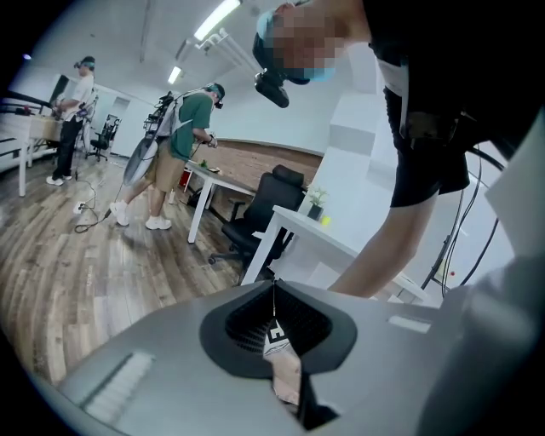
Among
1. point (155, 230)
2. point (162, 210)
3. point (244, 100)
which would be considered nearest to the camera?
point (155, 230)

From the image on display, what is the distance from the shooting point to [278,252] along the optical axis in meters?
0.928

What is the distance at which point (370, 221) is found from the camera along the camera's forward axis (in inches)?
39.95

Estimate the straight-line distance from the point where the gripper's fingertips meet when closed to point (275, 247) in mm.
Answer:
888

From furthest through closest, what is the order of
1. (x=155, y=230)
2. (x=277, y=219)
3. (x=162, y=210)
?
(x=162, y=210) > (x=155, y=230) > (x=277, y=219)

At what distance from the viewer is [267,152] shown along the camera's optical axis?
1738mm

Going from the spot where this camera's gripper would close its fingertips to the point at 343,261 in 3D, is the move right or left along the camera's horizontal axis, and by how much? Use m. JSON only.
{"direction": "right", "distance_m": 0.285}

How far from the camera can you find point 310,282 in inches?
49.79

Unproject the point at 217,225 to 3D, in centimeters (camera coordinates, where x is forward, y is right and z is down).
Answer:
(192.0, -85.0, 9.8)

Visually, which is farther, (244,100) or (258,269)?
(244,100)

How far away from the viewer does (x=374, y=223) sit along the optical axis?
993 millimetres

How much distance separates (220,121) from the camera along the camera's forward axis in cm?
238.7

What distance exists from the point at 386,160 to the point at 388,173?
0.154 m

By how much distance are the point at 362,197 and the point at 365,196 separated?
0.119 ft

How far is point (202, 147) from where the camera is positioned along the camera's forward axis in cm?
296.4

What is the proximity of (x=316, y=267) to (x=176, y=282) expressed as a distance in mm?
1102

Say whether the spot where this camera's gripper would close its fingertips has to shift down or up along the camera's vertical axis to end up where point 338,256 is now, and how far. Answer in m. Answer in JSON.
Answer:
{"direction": "down", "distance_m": 0.102}

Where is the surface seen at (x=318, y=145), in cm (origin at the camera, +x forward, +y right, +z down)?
(121.5, 49.6, -78.4)

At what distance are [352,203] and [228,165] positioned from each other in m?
2.106

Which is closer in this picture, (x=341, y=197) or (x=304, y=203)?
(x=341, y=197)

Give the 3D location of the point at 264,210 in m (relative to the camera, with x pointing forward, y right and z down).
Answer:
(1.300, -0.078, -0.083)

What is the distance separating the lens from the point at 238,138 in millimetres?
1929

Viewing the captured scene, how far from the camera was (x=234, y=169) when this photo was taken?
6.888 feet

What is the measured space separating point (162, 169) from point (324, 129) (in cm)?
169.2

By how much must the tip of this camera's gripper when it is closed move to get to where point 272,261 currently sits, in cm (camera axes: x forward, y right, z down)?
(118.9, -0.9, 39.3)

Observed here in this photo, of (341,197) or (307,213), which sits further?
(307,213)

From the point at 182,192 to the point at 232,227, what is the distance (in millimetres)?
2513
